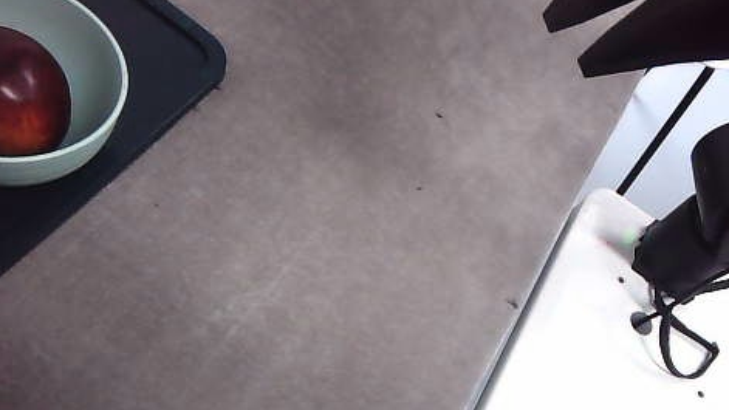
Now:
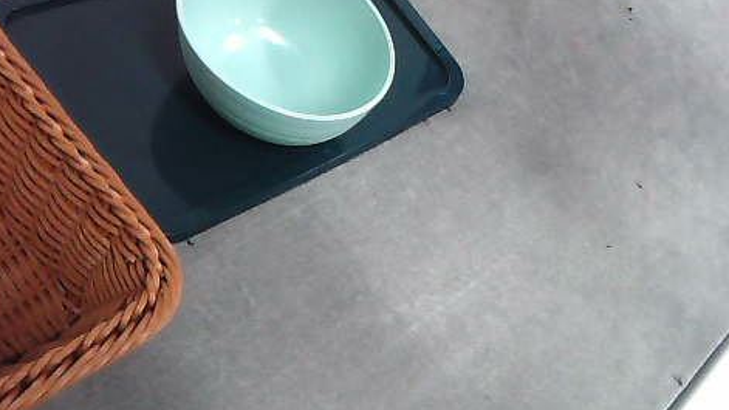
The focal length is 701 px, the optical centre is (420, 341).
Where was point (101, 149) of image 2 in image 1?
out of view
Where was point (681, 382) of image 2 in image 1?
[517, 304]
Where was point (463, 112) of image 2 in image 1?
[234, 86]
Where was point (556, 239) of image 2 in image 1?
[363, 196]
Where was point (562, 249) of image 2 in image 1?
[372, 205]
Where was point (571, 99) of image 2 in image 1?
[350, 41]
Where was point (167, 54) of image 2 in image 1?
out of view
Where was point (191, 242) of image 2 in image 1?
out of view
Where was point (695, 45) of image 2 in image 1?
out of view
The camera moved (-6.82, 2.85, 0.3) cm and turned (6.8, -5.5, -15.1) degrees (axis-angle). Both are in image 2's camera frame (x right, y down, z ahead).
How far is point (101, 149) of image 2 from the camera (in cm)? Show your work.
Same point in image 1: out of view, so can't triangulate
Depth by eye ≈ 37.1 cm
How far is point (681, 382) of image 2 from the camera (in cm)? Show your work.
Same point in image 1: (517, 304)
Lens distortion: small
With the camera's turn undone = (517, 304) rotated by (-6.8, 5.5, 15.1) degrees = (582, 423)
Disparity in x = 582 - 681 = -99 px
Pixels from centre = 582 - 420 = 162 px
Depth = (focal length * move right - pixels from centre * move ahead) / disparity = (701 * (-6.82) - 162 * 0.3) / (-99) = (-4780.82 - 48.6) / (-99) = -4829.42 / (-99) = 48.8 cm
